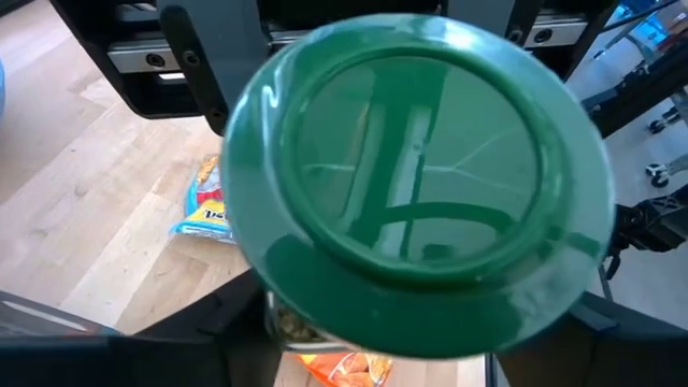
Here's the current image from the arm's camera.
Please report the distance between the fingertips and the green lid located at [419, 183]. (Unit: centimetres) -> 5.8 cm
